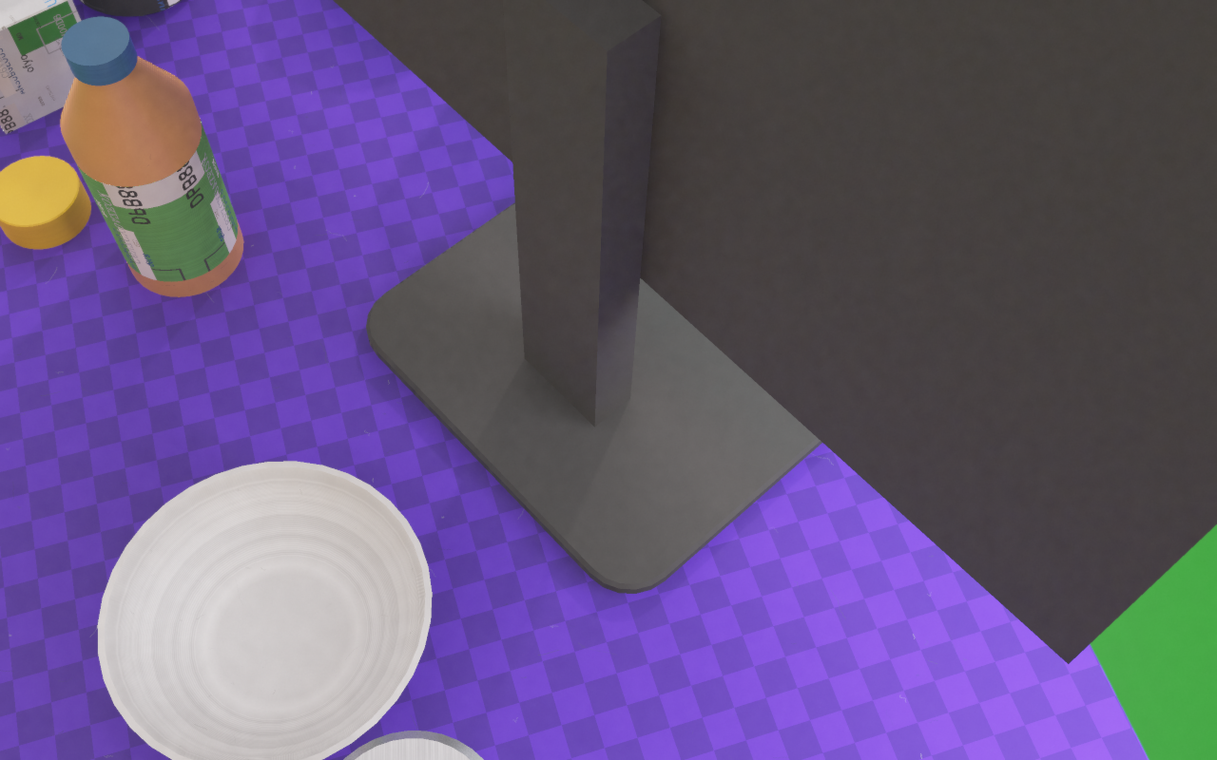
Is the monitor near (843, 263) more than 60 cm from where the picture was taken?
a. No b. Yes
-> a
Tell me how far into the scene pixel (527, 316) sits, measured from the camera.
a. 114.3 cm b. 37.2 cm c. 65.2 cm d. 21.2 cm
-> c
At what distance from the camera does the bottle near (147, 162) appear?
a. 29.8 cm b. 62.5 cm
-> b
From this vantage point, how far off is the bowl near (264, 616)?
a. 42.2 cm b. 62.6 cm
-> b
